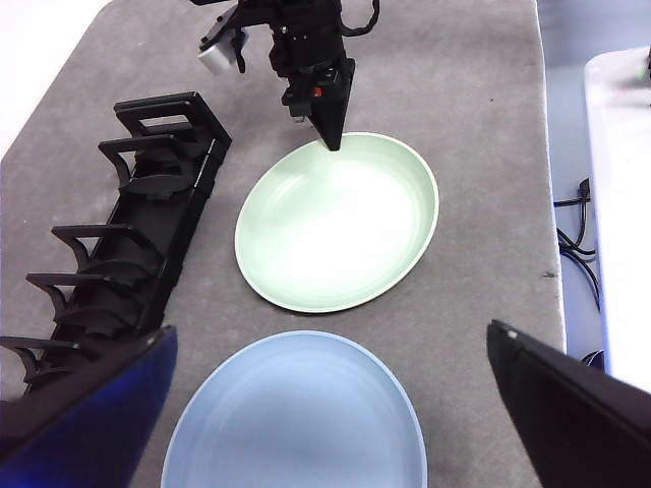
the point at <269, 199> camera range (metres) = 0.487
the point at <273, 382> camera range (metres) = 0.381
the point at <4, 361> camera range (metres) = 0.500
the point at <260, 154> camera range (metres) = 0.546
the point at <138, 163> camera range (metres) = 0.575
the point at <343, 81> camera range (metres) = 0.434
